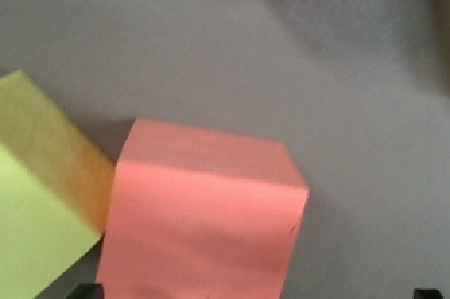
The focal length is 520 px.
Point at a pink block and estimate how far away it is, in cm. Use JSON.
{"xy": [205, 213], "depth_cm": 16.5}
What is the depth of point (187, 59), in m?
0.212
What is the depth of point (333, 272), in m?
0.246
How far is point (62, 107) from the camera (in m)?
0.206
